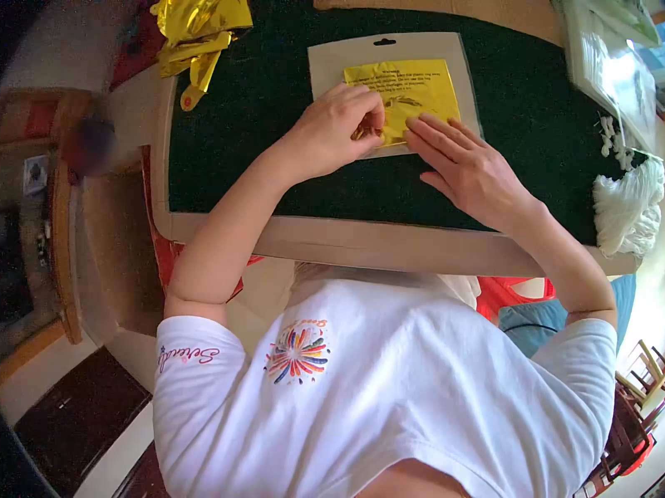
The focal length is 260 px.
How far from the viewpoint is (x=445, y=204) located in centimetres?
26.6

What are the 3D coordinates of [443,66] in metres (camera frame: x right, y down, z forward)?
(0.124, -0.215, 0.221)

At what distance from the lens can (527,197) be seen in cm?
19.4

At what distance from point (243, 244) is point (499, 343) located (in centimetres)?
28.7

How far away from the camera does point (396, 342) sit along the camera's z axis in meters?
0.223

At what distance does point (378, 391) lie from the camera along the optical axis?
0.610ft

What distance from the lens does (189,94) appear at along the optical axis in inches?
11.20

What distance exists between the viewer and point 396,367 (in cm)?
20.5

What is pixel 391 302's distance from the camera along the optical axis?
0.884ft

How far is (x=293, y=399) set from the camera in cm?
17.3

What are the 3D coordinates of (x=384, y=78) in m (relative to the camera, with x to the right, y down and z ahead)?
(0.056, -0.196, 0.240)

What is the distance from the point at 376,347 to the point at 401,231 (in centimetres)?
14.0

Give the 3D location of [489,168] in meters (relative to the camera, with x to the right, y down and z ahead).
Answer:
(0.151, -0.079, 0.204)

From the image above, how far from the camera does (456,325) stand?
0.766ft
